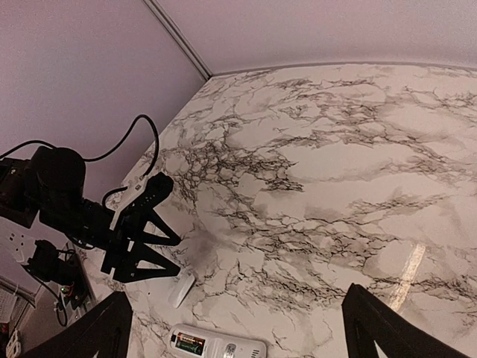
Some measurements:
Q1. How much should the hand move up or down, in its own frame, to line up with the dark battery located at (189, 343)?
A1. down 22.2 centimeters

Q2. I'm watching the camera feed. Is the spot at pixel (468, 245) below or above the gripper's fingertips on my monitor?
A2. above

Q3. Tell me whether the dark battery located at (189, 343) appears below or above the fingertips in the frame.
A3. below

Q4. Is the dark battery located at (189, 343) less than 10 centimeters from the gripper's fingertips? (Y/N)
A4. N

